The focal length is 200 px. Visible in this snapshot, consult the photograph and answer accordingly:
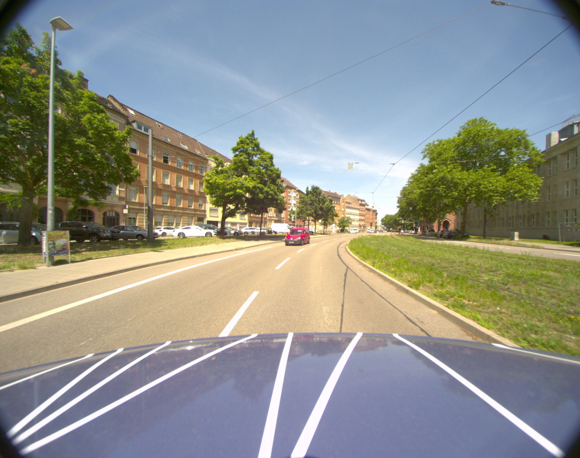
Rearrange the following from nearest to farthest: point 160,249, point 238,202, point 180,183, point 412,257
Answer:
point 412,257 → point 160,249 → point 238,202 → point 180,183

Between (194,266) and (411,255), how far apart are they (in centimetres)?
1114

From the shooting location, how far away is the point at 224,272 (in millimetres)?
7926

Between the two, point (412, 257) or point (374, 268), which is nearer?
point (374, 268)

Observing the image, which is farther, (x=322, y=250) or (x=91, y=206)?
(x=91, y=206)

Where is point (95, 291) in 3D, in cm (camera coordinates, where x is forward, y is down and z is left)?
(560, 165, 537)

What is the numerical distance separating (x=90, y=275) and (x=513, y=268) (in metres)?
15.2

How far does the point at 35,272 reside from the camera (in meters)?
6.80

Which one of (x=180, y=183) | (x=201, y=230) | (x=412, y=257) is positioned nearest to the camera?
(x=412, y=257)

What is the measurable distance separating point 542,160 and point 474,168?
7518 millimetres

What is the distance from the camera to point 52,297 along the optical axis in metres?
5.09

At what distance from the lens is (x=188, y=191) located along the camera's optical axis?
36481 millimetres

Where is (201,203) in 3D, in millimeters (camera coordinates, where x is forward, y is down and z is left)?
(39346, -5291, 17237)

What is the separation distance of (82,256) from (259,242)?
45.5ft

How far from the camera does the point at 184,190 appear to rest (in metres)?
35.7

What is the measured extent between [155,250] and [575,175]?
4439 cm

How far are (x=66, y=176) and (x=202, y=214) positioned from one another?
92.0 feet

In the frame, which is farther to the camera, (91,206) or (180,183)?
(180,183)

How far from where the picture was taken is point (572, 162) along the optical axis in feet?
80.6

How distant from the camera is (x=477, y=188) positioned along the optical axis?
25226 mm

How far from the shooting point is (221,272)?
7893 millimetres

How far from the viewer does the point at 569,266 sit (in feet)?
27.6

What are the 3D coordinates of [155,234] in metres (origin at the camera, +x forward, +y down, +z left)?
(18.13, 0.32, 12.11)
